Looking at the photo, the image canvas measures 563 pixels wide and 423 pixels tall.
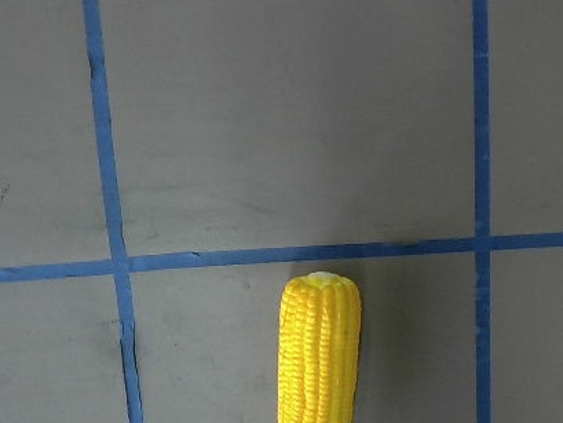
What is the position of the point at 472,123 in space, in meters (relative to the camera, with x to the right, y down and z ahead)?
(0.123, -0.057, 0.406)

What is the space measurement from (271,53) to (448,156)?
131mm

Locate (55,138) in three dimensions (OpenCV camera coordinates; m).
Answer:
(-0.144, -0.047, 0.416)

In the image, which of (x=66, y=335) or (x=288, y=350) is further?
(x=66, y=335)

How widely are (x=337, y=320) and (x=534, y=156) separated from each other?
16.7 cm

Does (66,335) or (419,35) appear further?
(66,335)

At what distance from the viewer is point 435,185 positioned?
1.357 feet

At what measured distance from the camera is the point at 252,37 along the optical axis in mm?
402

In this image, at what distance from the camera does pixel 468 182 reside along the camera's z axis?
413 millimetres

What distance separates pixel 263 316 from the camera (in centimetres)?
43.3

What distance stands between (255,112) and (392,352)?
0.614ft

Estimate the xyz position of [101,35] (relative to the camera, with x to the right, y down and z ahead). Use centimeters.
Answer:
(-11.2, -11.0, 40.5)

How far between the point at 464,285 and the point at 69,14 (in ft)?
1.01

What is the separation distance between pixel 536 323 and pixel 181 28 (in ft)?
1.00

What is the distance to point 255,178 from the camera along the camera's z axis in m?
0.42

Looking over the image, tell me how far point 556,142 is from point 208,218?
0.763ft

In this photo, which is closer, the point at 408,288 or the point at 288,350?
the point at 288,350

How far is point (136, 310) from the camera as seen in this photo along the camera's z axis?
1.424 ft

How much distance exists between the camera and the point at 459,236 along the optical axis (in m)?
0.42

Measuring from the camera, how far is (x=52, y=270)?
1.414 feet

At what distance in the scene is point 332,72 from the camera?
404 mm
